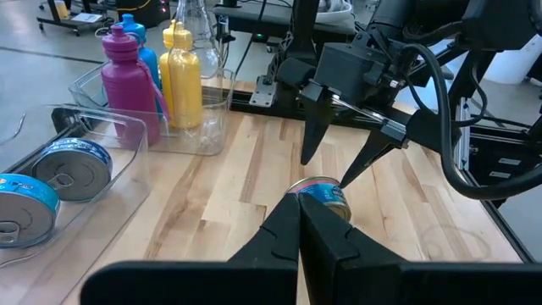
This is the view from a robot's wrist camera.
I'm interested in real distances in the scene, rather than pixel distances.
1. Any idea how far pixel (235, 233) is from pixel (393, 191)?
It's about 28.0 cm.
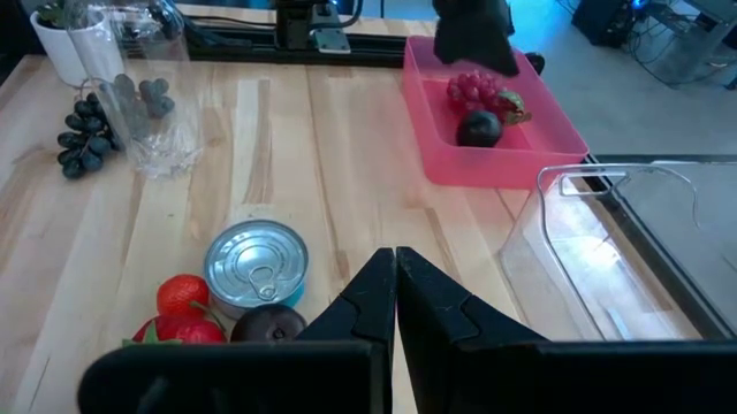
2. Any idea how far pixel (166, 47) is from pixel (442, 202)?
It's about 31.4 cm.
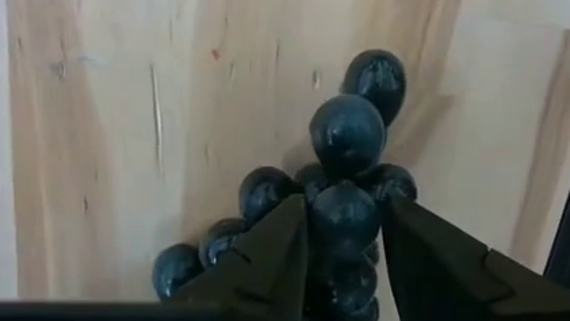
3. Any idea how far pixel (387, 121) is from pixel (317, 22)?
It's about 3.5 cm.
